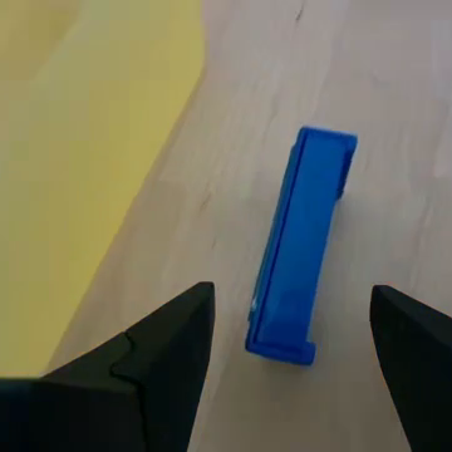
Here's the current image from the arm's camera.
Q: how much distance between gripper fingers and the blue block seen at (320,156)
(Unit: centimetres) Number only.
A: 4.3
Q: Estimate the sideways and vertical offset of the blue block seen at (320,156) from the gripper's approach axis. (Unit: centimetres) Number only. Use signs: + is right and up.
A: (1.0, 3.5)
